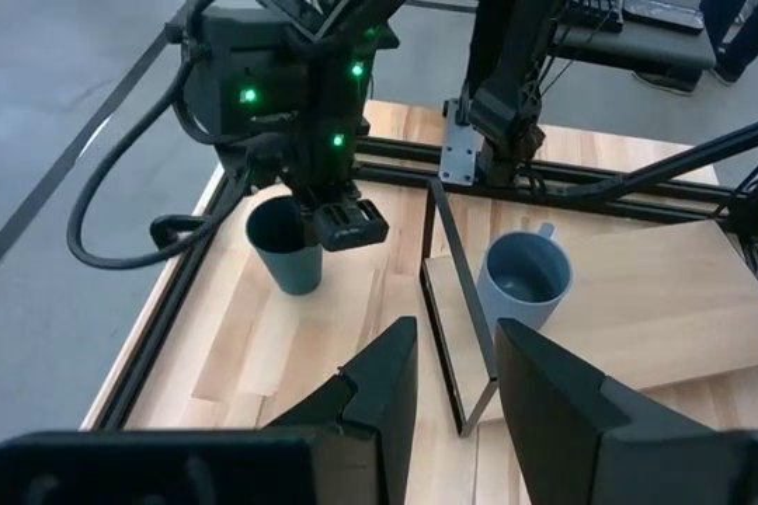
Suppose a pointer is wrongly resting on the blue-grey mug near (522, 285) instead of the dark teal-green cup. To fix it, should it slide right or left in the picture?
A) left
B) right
A) left

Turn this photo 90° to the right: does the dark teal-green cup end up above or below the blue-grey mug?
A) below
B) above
B) above

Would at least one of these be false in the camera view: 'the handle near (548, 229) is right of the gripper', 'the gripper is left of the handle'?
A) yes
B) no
B) no

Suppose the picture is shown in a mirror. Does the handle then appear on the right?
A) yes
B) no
B) no

